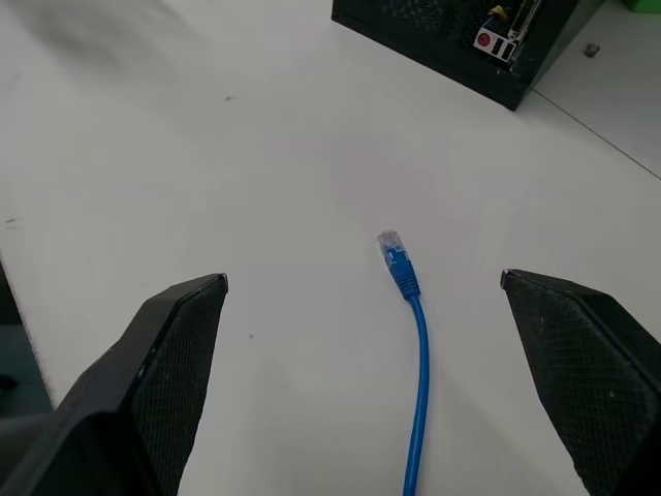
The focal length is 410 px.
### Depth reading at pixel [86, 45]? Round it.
0.30 m

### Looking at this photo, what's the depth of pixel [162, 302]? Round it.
0.08 m

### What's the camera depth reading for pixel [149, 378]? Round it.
0.06 m

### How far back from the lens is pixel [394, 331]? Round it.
0.19 m

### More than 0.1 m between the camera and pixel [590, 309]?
no

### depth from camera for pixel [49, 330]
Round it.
0.19 m

